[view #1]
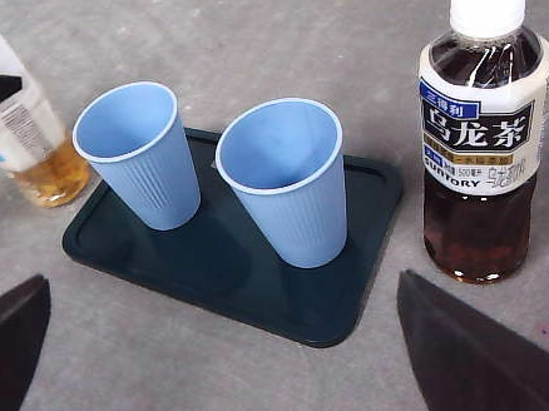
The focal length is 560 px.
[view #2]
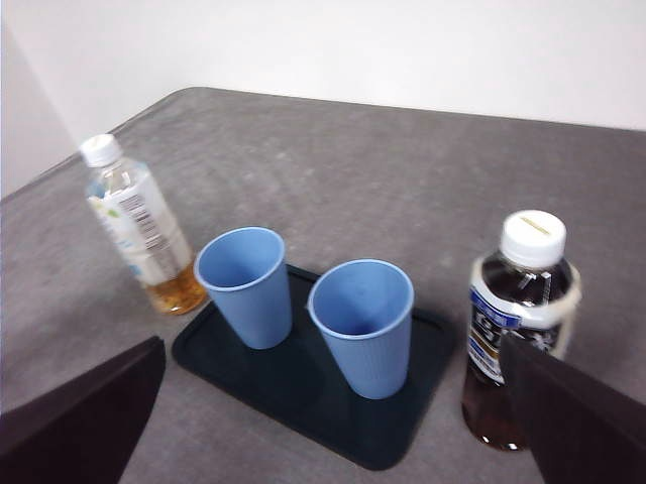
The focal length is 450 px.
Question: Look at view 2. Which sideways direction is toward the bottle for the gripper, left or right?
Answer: Left

